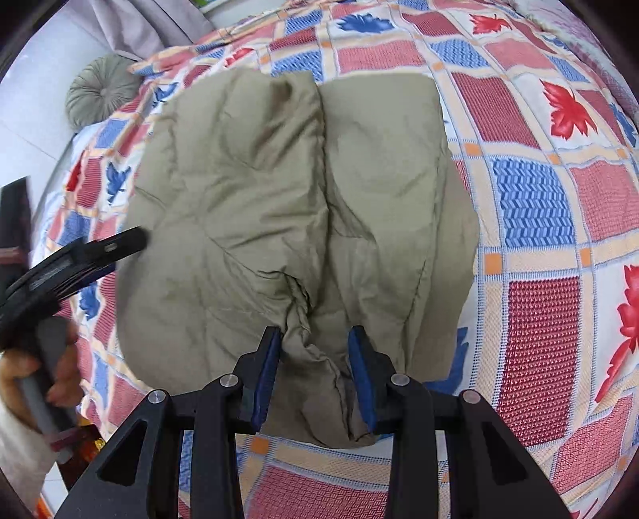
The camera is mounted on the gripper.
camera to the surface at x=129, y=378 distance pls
26.1 centimeters from the camera.
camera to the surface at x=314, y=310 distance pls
12.3 centimeters from the camera.
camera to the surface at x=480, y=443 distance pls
4.3 centimeters from the camera.
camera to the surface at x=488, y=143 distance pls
19.0 centimeters from the camera.
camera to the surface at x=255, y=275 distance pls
11.7 centimeters from the camera.
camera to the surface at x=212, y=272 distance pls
12.7 centimeters from the camera.
